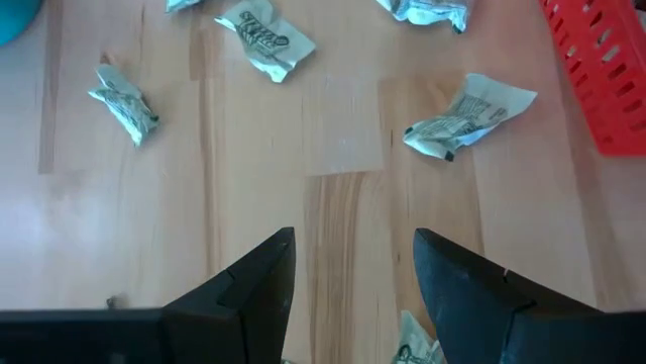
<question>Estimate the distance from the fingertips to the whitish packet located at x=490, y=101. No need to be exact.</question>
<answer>Estimated at 4 inches.</answer>
